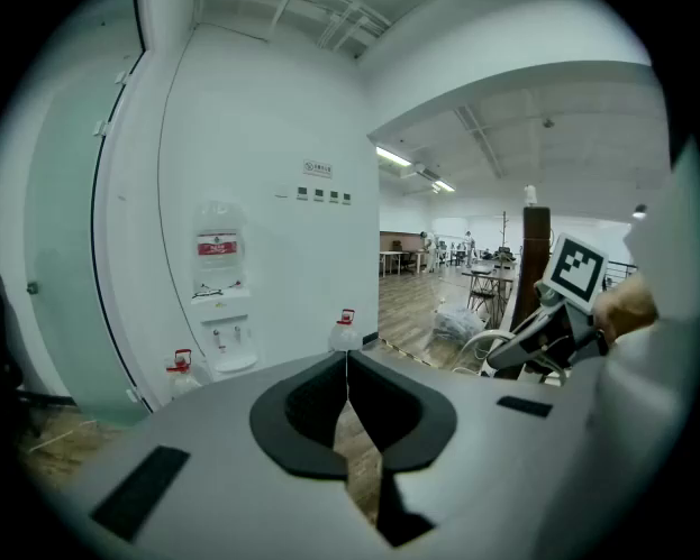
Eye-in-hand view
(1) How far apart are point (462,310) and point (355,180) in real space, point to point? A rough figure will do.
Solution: 1.7 m.
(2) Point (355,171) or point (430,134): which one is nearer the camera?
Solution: Point (355,171).
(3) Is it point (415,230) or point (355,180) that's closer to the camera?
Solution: Point (355,180).
